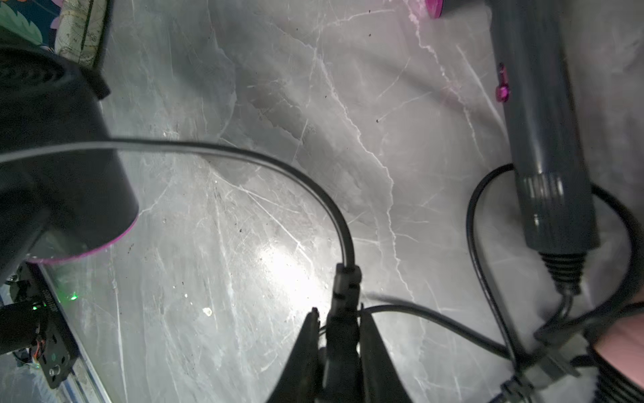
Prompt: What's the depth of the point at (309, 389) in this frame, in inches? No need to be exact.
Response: Its depth is about 3 in.

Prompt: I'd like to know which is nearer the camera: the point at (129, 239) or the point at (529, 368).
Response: The point at (529, 368) is closest.

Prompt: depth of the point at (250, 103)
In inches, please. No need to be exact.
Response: The point at (250, 103) sits about 10 in away.

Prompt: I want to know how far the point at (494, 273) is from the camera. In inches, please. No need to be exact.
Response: 7 in.

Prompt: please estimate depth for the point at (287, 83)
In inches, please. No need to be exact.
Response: Roughly 9 in from the viewpoint.

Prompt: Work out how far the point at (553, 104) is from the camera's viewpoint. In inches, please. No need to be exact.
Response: Maybe 5 in.

